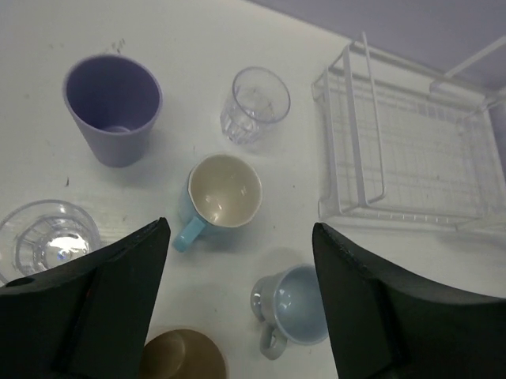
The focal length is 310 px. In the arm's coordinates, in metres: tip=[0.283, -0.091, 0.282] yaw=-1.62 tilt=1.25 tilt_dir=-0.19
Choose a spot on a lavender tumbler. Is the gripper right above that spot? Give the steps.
Lavender tumbler: pixel (113, 106)
Going straight down, the gripper lands at: (162, 272)
Offset right in the image ≈ -0.086 m
Offset up in the image ≈ 0.187 m
Image right, in the arm's axes = (cos(yaw), sin(yaw)) = (cos(-1.62), sin(-1.62)) = (-0.049, -0.999)
Image up, in the arm's axes = (-sin(yaw), cos(yaw)) = (0.999, -0.049)
Move = offset right × image right + offset up × image up = -0.086 × (-0.049, -0.999) + 0.187 × (0.999, -0.049) = (0.191, 0.077) m
New position = tip + move = (0.283, -0.091) + (0.191, 0.077) = (0.474, -0.014) m
Distance to move = √(0.191² + 0.077²) = 0.206 m
Lined up (within 0.02 m)? 0.206 ≥ 0.02, so no
